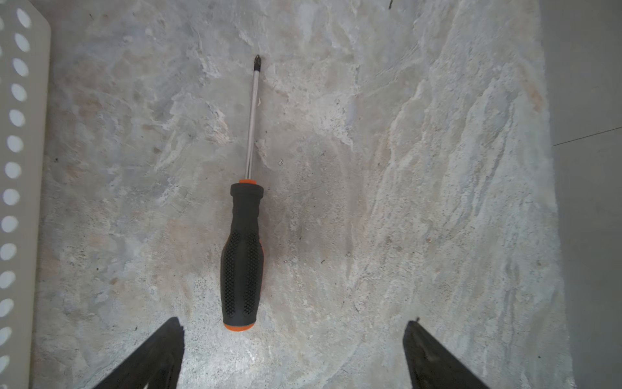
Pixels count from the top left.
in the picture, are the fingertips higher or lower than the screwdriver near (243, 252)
The fingertips are lower in the picture.

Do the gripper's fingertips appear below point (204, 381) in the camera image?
No.

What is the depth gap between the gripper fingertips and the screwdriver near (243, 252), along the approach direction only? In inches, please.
2.3 in in the pointing direction.

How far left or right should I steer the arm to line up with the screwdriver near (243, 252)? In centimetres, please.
From here, 3.9 cm left.

